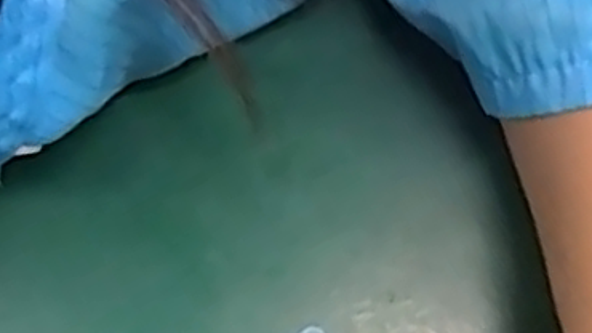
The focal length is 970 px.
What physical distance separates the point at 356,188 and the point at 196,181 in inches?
1.78

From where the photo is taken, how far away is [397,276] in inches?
10.58

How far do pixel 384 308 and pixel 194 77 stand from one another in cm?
8.4

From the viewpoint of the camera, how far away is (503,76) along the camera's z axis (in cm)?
24.3

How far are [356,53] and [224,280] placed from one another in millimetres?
77

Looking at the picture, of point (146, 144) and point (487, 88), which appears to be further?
point (146, 144)

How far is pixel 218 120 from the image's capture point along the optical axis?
277 millimetres

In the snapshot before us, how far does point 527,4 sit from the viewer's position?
0.761 feet

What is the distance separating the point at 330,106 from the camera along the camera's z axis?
0.282 metres

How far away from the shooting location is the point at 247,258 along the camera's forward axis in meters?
0.271

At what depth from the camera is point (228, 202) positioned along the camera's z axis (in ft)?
0.901

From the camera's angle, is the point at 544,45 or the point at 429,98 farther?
the point at 429,98

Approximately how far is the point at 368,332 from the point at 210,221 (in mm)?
54

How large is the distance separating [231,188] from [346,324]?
0.165 ft

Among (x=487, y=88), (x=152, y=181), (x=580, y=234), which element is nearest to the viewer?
(x=580, y=234)

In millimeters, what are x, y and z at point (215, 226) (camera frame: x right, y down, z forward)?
(-23, 17, 274)

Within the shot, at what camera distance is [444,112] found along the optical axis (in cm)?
28.3

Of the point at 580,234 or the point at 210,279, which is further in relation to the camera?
the point at 210,279

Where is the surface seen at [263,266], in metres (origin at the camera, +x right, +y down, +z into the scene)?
(-0.009, 0.028, 0.270)

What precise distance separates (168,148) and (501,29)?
99mm

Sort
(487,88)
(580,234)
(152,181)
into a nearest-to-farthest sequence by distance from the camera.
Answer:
(580,234) → (487,88) → (152,181)

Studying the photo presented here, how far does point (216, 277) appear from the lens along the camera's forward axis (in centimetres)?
27.1

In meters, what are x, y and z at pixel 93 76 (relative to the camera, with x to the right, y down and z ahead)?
(-0.047, -0.021, 0.230)
